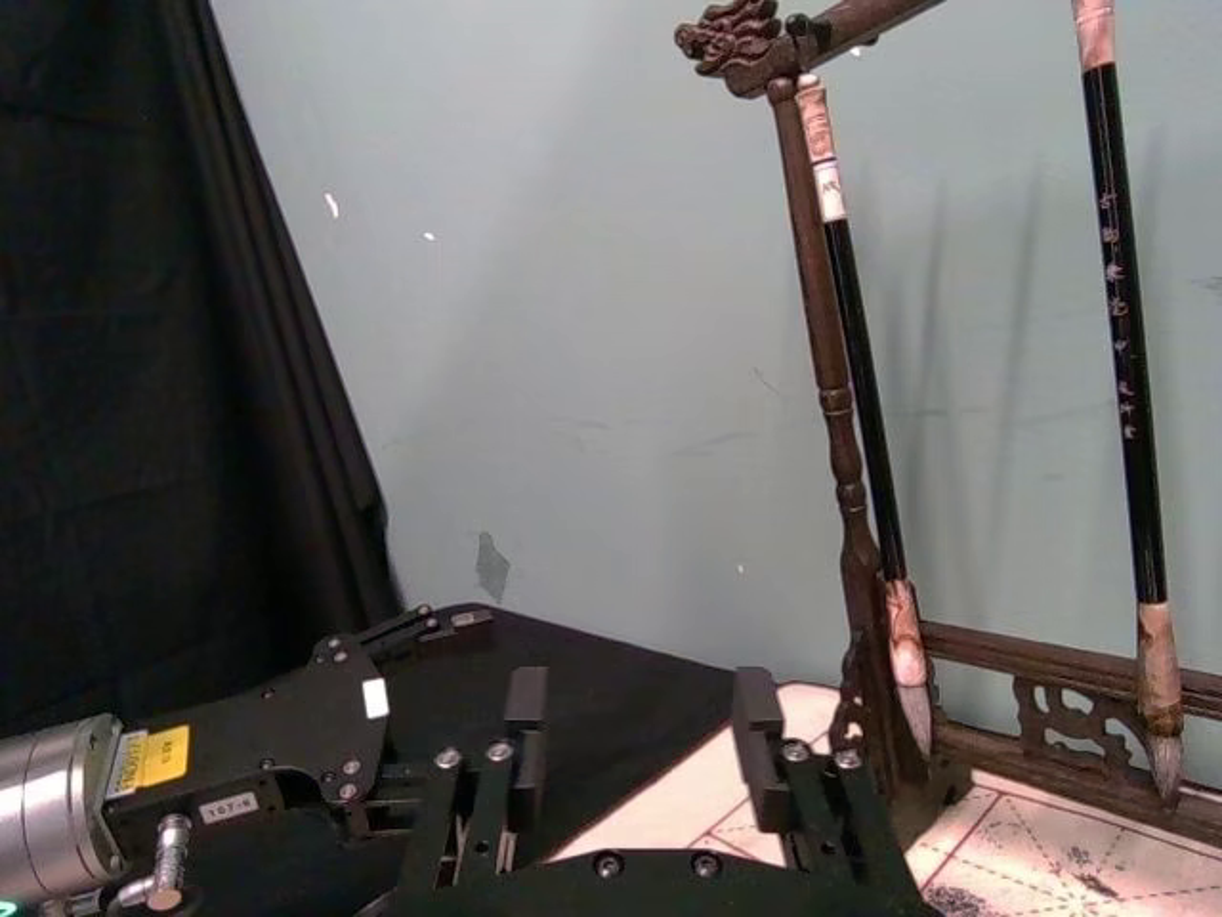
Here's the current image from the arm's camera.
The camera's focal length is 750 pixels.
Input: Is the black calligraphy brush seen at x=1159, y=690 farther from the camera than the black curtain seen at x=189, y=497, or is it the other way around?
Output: the black curtain
